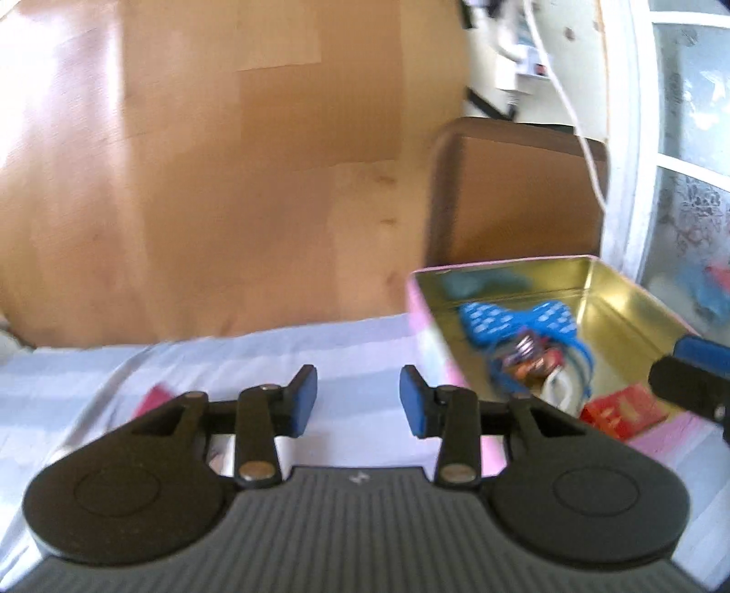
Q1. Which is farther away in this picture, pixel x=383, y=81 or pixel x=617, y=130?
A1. Pixel x=617, y=130

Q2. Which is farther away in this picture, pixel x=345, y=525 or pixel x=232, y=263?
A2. Pixel x=232, y=263

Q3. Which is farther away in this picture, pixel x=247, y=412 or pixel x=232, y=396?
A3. Pixel x=232, y=396

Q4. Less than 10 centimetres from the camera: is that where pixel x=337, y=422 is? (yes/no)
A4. No

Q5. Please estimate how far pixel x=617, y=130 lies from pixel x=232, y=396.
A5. ~73.0 centimetres

